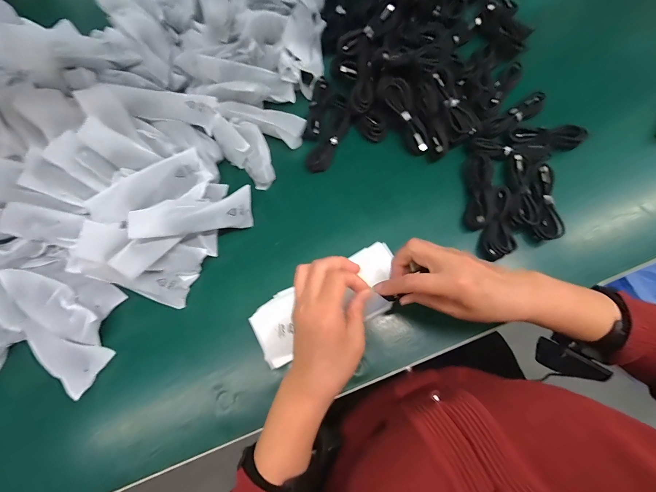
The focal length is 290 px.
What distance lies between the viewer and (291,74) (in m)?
0.466

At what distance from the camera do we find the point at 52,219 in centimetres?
38.2

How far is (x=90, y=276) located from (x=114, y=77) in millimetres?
299

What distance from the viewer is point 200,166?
0.426 m

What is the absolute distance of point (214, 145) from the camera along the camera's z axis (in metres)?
0.446

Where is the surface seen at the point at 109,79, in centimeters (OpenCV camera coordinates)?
(-32.7, -24.9, 43.3)

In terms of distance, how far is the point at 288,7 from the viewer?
50.8cm

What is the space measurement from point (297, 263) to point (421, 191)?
0.242 m

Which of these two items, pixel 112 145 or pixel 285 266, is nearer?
pixel 112 145

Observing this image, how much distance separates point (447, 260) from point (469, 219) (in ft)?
0.529

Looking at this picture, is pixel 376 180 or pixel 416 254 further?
pixel 376 180

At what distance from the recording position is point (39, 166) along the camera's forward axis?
14.96 inches

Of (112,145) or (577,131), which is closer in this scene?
(112,145)

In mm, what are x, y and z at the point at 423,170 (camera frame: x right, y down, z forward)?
(153, -121, 461)

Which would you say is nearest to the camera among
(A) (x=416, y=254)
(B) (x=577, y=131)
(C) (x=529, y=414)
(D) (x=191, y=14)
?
(C) (x=529, y=414)

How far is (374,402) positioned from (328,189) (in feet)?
1.067

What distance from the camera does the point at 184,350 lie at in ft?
1.299

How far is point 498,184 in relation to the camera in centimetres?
41.6

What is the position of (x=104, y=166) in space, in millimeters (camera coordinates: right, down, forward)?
(-300, -107, 389)

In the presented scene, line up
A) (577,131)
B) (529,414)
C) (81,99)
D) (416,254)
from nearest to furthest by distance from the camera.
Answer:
1. (529,414)
2. (416,254)
3. (81,99)
4. (577,131)

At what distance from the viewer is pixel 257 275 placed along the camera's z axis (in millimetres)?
482

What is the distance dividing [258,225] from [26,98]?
333 mm

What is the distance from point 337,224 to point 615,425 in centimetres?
39.3
